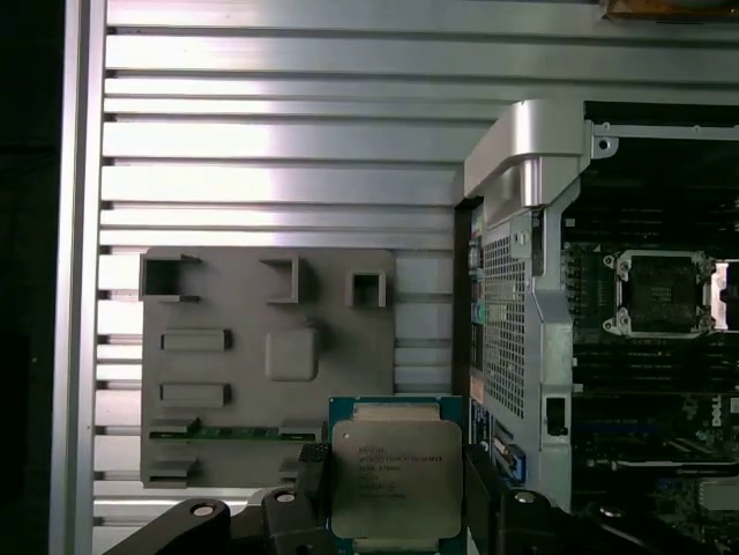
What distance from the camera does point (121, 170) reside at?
408mm

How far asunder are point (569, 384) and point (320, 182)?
268 mm

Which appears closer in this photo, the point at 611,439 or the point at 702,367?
the point at 611,439

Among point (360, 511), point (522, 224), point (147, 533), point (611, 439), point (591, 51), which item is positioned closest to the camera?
point (147, 533)

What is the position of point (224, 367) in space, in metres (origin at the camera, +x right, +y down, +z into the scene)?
(-0.124, 0.074, 0.398)

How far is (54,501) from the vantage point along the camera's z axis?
395mm

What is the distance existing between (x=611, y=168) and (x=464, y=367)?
191 millimetres

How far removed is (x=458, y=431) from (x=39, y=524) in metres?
1.508

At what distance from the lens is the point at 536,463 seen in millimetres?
243

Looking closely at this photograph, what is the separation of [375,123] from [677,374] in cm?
34.1

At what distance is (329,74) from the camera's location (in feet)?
1.357

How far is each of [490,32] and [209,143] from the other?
275 mm

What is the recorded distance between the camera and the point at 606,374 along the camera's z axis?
388 millimetres

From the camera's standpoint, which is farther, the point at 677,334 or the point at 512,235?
the point at 677,334

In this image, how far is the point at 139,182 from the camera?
408 mm

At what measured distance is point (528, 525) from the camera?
99 millimetres

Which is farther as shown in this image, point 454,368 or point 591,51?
point 591,51

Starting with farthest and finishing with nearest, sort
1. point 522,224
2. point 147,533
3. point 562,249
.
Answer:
point 562,249, point 522,224, point 147,533

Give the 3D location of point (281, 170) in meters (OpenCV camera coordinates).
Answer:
(-0.077, -0.100, 0.410)

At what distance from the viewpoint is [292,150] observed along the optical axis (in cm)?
41.0

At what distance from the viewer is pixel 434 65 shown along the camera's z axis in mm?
415

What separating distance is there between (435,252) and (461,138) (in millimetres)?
106

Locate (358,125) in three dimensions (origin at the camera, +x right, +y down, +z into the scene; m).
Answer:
(-0.008, -0.141, 0.413)
